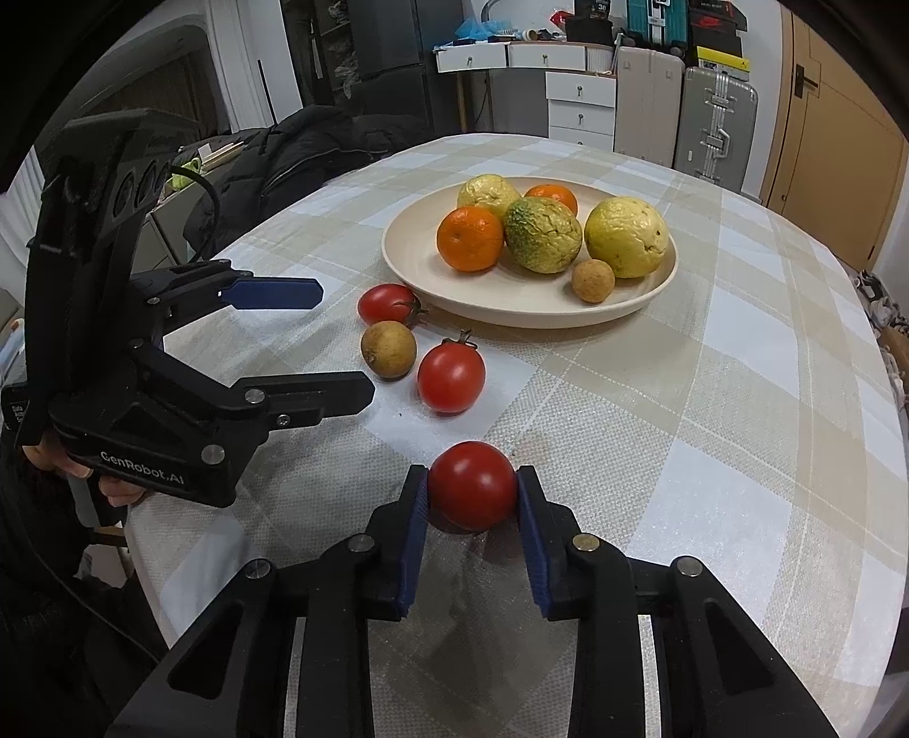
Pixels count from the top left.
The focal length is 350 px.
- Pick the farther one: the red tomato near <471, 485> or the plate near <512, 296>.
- the plate
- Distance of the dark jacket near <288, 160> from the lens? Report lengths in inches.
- 22.0in
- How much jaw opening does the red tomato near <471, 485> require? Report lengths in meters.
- 0.030m
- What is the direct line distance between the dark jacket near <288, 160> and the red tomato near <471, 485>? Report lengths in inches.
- 31.8in
